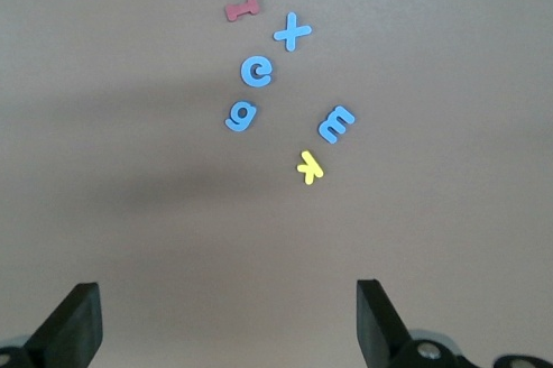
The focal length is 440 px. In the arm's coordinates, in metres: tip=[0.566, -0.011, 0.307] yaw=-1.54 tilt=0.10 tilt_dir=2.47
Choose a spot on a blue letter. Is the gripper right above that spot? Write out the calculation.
Blue letter: at (239, 121)
Spot straight below the gripper: (264, 128)
Offset right in the image ≈ -0.026 m
Offset up in the image ≈ 0.009 m
Image right, in the arm's axes = (cos(yaw), sin(yaw)) = (cos(-1.54), sin(-1.54)) = (0.031, -1.000)
Image up, in the arm's axes = (-sin(yaw), cos(yaw)) = (1.000, 0.031)
Move = offset right · image right + offset up · image up = -0.026 · (0.031, -1.000) + 0.009 · (1.000, 0.031) = (0.008, 0.026) m
New position = tip + move = (0.566, -0.011) + (0.008, 0.026) = (0.574, 0.015) m
Distance to move = √(0.008² + 0.026²) = 0.027 m
Lined up (within 0.02 m)? 0.027 ≥ 0.02, so no
